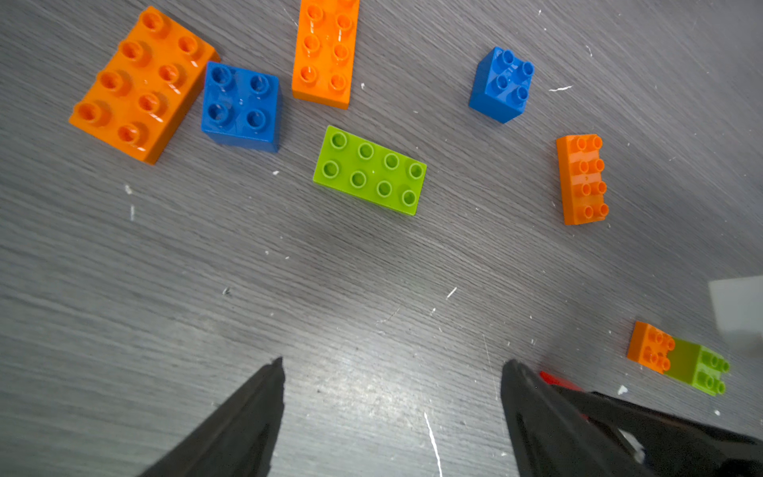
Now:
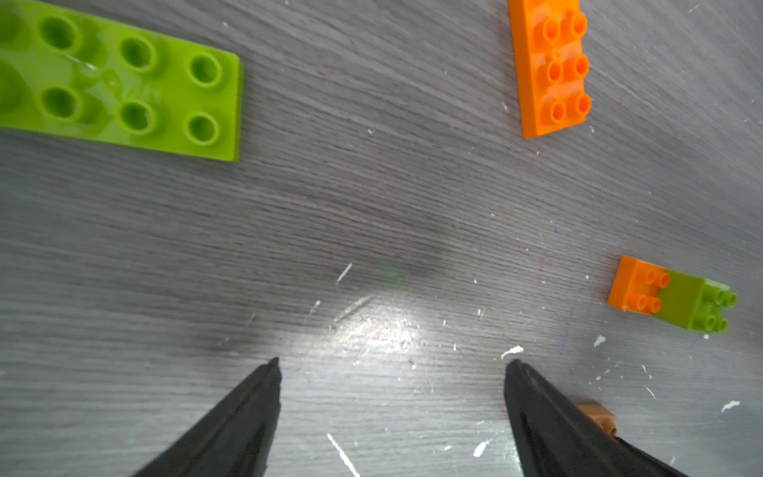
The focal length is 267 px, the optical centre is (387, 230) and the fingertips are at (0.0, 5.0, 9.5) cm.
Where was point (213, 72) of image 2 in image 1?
[419, 172]
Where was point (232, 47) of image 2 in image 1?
[419, 159]
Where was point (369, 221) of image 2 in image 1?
[470, 262]
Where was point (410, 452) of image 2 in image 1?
[476, 449]
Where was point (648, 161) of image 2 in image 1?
[650, 253]
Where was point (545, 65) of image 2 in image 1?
[579, 184]
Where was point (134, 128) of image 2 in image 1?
[382, 194]
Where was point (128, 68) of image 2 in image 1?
[386, 168]
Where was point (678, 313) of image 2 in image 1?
[683, 373]
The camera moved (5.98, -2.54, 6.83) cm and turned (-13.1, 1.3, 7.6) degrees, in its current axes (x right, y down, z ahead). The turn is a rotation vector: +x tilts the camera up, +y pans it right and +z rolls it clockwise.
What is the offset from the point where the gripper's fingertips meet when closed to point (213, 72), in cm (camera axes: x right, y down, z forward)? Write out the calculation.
In image 1: (419, 172)
Lens distortion: small
Corrected for the turn = (419, 172) rotated by (13.1, -1.3, -7.6) degrees = (402, 100)
Disparity in x = 402 - 213 = 189 px
Pixels from centre = 402 - 387 = 15 px
Depth = (focal length * move right - pixels from centre * move ahead) / disparity = (267 * 5.98 - 15 * 6.83) / 189 = (1596.66 - 102.45) / 189 = 1494.21 / 189 = 7.9 cm
Right of the camera ≈ -5.2 cm
Down from the camera ≈ -4.4 cm
From the fingertips = (right, down, depth) - fingertips = (-5.2, -4.4, 7.9) - (0.0, 5.0, 9.5) = (-5.2, -9.4, -1.6) cm
Between the fingers? no
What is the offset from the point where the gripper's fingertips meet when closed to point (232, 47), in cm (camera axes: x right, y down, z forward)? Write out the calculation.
In image 1: (419, 159)
Lens distortion: small
Corrected for the turn = (419, 159) rotated by (13.1, -1.3, -7.6) degrees = (401, 85)
Disparity in x = 401 - 232 = 169 px
Pixels from centre = 401 - 387 = 14 px
Depth = (focal length * move right - pixels from centre * move ahead) / disparity = (267 * 5.98 - 14 * 6.83) / 169 = (1596.66 - 95.62) / 169 = 1501.04 / 169 = 8.9 cm
Right of the camera ≈ -5.2 cm
Down from the camera ≈ -5.7 cm
From the fingertips = (right, down, depth) - fingertips = (-5.2, -5.7, 8.9) - (0.0, 5.0, 9.5) = (-5.2, -10.7, -0.6) cm
Between the fingers? no
